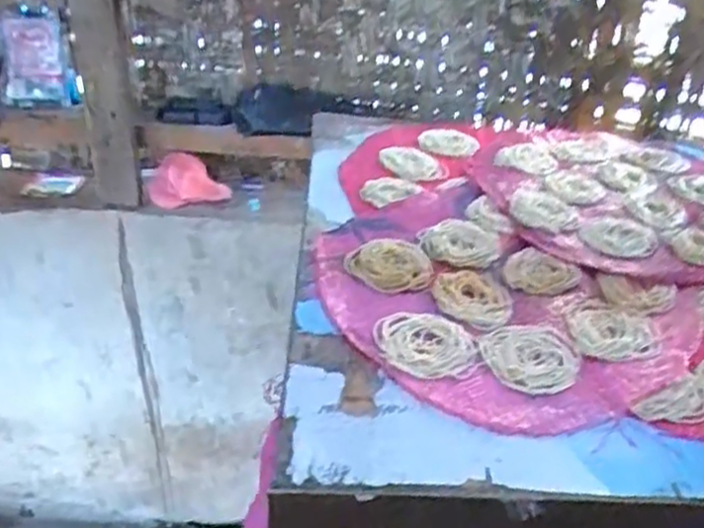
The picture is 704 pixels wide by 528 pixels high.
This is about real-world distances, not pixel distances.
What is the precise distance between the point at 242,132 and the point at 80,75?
274 mm

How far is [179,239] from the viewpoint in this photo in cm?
115.4

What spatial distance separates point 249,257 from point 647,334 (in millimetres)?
704

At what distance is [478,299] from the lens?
2.084 feet

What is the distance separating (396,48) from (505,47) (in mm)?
171

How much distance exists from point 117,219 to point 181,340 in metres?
0.247

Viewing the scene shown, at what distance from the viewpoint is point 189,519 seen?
1531mm

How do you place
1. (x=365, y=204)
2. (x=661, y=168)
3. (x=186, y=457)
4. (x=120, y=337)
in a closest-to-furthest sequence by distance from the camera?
1. (x=365, y=204)
2. (x=661, y=168)
3. (x=120, y=337)
4. (x=186, y=457)

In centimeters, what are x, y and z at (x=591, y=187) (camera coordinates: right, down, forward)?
(27.0, -8.6, 80.4)

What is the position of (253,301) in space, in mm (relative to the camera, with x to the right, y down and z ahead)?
(-161, 61, 1204)

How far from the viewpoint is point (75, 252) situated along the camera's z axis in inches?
46.16

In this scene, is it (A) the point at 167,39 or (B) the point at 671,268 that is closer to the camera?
(B) the point at 671,268

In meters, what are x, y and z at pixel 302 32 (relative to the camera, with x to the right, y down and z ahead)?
(-0.077, -0.360, 1.134)

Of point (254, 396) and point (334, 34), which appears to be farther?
point (254, 396)

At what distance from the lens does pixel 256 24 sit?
113.0 cm

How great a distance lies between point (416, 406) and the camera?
1.734ft

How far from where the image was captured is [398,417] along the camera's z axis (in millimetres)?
521

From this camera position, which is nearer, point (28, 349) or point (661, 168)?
point (661, 168)

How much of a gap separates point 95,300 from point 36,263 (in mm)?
107

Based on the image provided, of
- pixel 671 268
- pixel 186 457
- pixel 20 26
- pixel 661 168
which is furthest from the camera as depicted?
pixel 186 457

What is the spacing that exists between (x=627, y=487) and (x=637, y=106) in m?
0.828

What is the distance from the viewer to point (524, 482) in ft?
1.569

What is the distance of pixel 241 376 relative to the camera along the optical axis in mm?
1325
